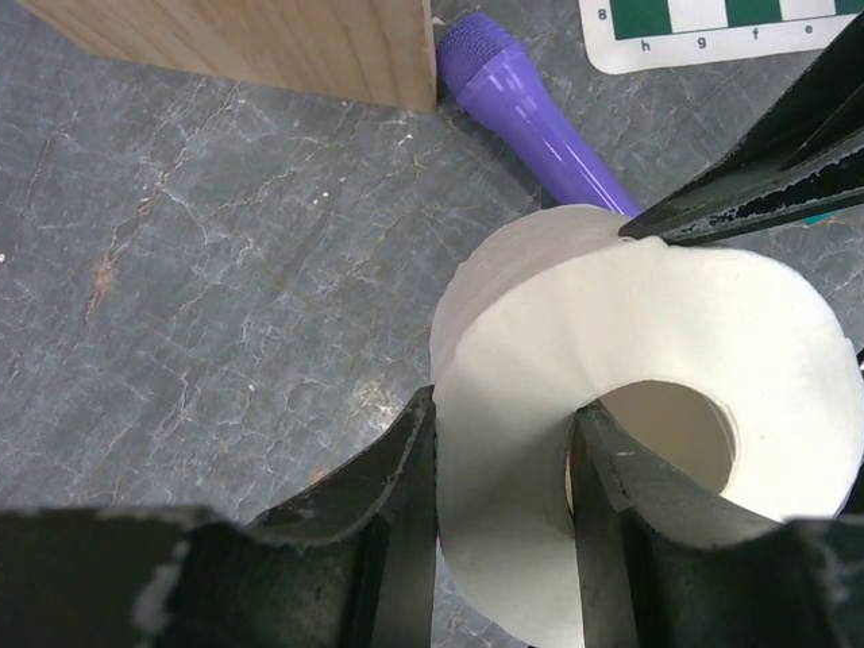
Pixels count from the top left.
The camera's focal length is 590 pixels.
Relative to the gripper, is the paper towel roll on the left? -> no
